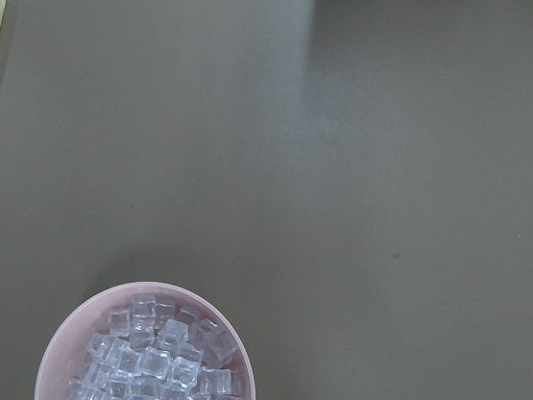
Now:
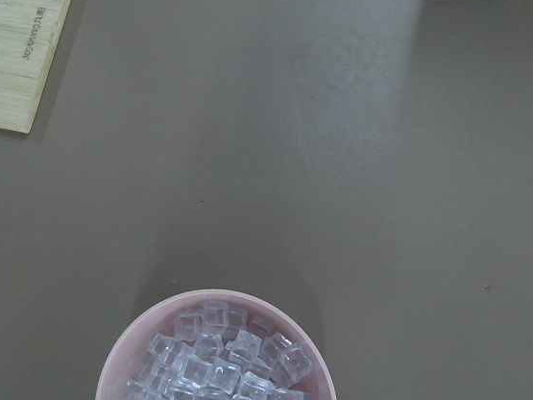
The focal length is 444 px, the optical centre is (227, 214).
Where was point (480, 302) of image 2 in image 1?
[392, 268]
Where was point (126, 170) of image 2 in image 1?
[60, 187]
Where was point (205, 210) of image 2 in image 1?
[136, 215]
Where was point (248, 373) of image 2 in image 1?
[178, 358]
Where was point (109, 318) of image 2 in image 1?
[55, 327]
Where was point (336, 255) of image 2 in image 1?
[258, 241]
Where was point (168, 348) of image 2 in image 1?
[104, 344]
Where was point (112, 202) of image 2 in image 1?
[50, 218]
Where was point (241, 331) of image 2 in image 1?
[169, 320]
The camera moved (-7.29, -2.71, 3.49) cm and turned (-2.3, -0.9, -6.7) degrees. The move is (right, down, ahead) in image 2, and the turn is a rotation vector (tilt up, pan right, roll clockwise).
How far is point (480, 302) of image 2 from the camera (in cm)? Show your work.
Same point in image 1: (392, 268)
Lens distortion: small
Corrected for the turn = (392, 268) rotated by (2.3, 0.9, 6.7) degrees = (393, 270)
Parallax in x = 393 - 480 = -87 px
Pixels from centre = 393 - 227 = 166 px
Depth = (focal length * move right - pixels from centre * move ahead) / parallax = (444 * (-7.29) - 166 * 3.49) / (-87) = (-3236.76 - 579.34) / (-87) = -3816.1 / (-87) = 43.9 cm
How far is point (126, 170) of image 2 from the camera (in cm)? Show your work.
Same point in image 1: (60, 187)
Lens distortion: small
Corrected for the turn = (60, 187) rotated by (2.3, 0.9, 6.7) degrees = (73, 150)
Parallax in x = 73 - 126 = -53 px
Pixels from centre = 73 - 227 = -154 px
Depth = (focal length * move right - pixels from centre * move ahead) / parallax = (444 * (-7.29) - (-154) * 3.49) / (-53) = (-3236.76 - (-537.46)) / (-53) = -2699.3 / (-53) = 50.9 cm
